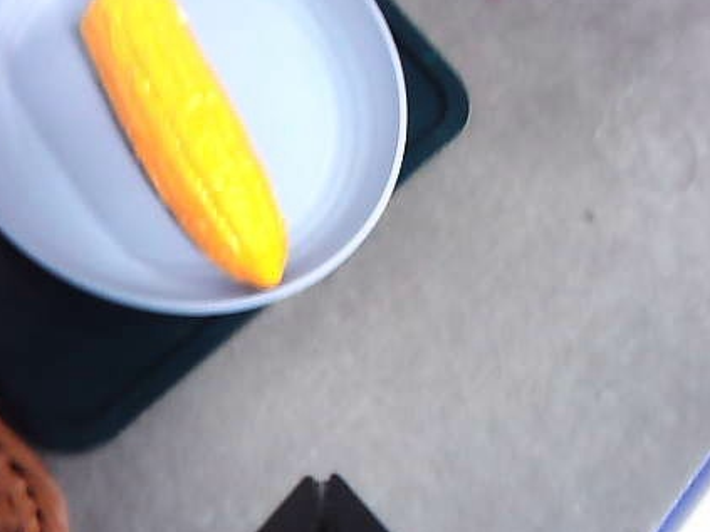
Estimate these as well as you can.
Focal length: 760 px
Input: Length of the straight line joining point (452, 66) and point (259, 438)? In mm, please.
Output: 225 mm.
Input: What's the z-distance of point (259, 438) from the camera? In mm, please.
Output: 331 mm.
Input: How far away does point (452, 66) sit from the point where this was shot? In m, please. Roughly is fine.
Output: 0.42 m.
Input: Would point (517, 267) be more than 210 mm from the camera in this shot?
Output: Yep.
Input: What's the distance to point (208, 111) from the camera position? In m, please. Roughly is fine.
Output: 0.32 m.
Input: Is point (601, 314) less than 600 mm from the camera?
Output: Yep.
